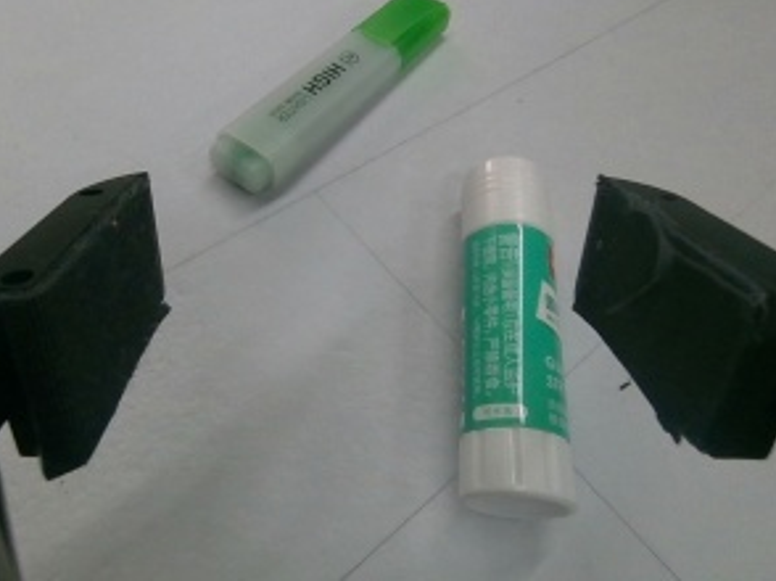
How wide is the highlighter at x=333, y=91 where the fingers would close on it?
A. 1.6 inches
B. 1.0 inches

B

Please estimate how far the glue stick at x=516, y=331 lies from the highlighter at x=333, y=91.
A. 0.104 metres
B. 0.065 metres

A

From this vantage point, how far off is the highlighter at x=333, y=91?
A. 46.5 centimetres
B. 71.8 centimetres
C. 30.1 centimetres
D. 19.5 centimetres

D

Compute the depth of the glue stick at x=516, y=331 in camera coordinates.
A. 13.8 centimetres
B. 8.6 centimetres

A

